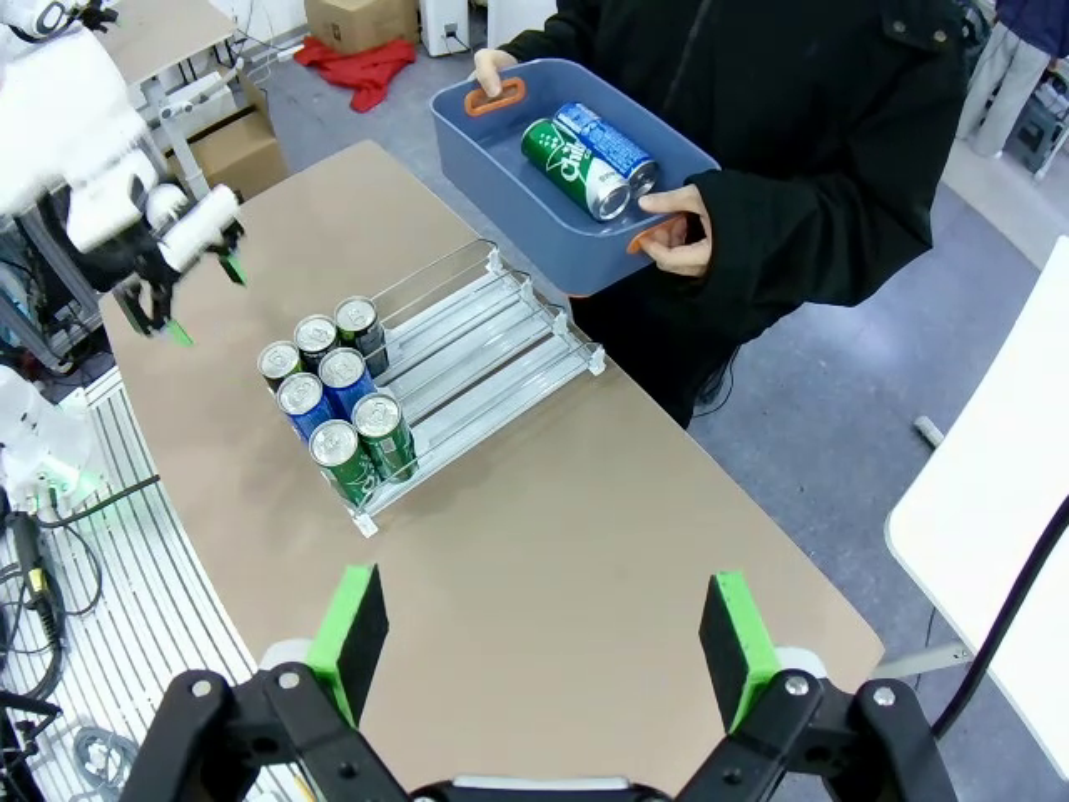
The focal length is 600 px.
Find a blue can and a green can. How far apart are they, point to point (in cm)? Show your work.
Blue can: pixel (343, 371), depth: about 62.6 cm
Green can: pixel (552, 146), depth: about 60.6 cm
Difference in the image plane: about 33.2 cm
Depth difference = 62.6 - 60.6 = 2.0 cm
Distance = sqrt(difference in the image plane^2 + depth difference^2) = sqrt(33.2^2 + 2.0^2) = 33.3 cm
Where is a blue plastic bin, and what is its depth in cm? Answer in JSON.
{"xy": [580, 251], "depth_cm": 54.1}
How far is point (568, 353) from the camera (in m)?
0.804
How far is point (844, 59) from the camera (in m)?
0.457
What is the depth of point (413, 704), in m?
0.596
